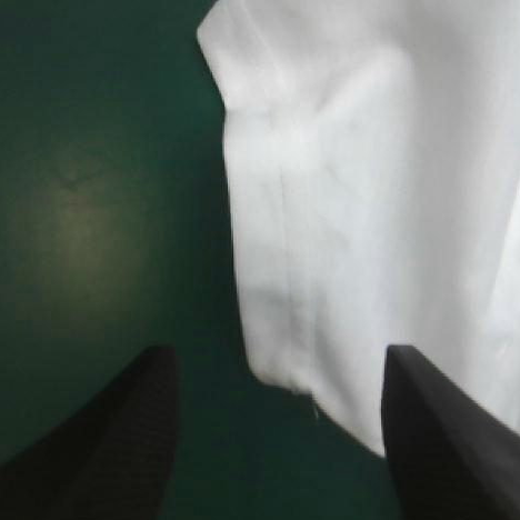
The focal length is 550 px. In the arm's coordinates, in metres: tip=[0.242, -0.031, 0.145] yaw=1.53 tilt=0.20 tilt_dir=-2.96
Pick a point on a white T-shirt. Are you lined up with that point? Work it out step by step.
White T-shirt: at (431, 156)
Going straight down, the gripper lands at: (290, 304)
Error right in the image ≈ 0.046 m
Error up in the image ≈ 0.047 m
Image right, in the arm's axes = (cos(yaw), sin(yaw)) = (cos(1.53), sin(1.53)) = (0.041, 0.999)
Image up, in the arm's axes = (-sin(yaw), cos(yaw)) = (-0.999, 0.041)
Move = error right × image right + error up × image up = 0.046 × (0.041, 0.999) + 0.047 × (-0.999, 0.041) = (-0.045, 0.048) m
New position = tip + move = (0.242, -0.031) + (-0.045, 0.048) = (0.197, 0.017) m
Length of the move = √((-0.045)² + 0.048²) = 0.066 m
Lined up (within 0.02 m)? 0.066 ≥ 0.02, so no
